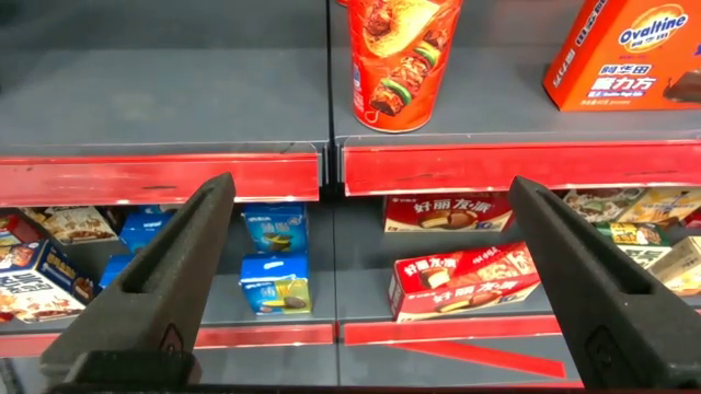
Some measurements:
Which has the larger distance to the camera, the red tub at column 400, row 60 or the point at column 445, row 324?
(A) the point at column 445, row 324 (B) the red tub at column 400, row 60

A

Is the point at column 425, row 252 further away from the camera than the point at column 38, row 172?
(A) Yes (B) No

A

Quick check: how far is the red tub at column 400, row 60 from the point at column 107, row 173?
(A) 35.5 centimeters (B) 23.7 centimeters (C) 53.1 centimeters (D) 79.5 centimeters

B

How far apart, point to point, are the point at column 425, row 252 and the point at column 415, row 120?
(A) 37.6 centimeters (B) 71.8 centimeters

A

